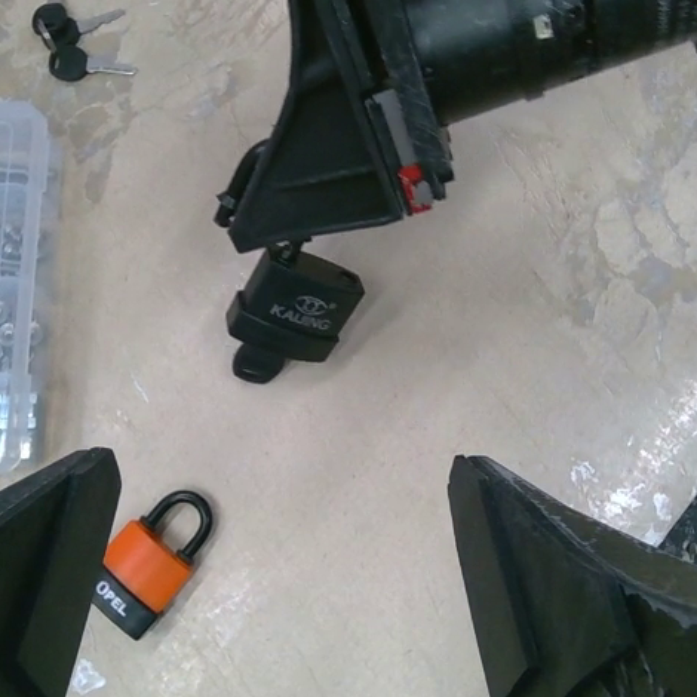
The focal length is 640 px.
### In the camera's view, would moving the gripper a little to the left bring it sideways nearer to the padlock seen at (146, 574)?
Yes.

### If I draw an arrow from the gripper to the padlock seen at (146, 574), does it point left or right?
Left.

